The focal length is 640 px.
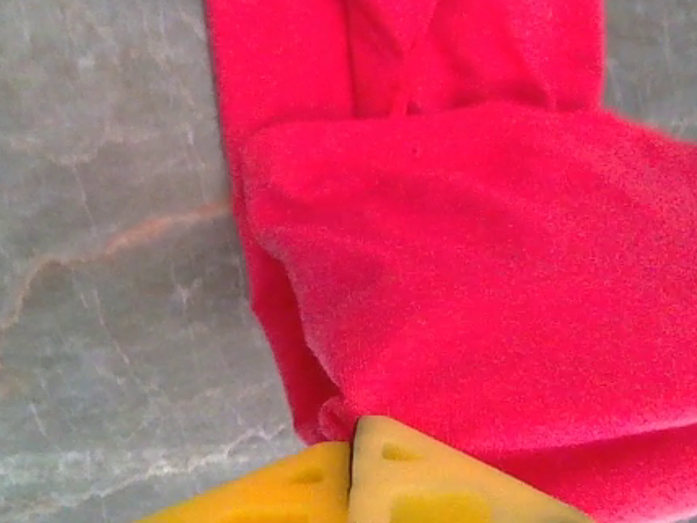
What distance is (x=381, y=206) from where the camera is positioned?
19.9cm

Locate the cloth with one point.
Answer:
(481, 253)

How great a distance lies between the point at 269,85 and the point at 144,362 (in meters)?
0.103

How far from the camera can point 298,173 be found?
0.203 meters

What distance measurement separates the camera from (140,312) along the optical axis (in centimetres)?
21.5

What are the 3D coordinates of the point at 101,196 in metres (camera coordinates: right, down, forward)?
(-0.080, -0.021, 0.206)

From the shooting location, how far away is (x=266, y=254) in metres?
0.215

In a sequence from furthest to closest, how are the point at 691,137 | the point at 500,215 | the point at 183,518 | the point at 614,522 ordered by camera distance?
the point at 691,137
the point at 500,215
the point at 614,522
the point at 183,518

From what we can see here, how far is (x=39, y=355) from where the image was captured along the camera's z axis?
0.205 m

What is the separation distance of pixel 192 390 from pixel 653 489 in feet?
0.496

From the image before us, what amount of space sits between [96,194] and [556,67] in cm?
18.1

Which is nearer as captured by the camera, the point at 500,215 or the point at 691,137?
the point at 500,215

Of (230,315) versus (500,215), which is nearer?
(500,215)

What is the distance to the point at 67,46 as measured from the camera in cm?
19.6

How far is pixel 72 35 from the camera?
0.644 feet

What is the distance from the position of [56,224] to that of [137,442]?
7.9 centimetres

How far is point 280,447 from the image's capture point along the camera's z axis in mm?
241

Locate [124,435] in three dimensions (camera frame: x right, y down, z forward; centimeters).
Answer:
(-7.6, 5.9, 21.9)
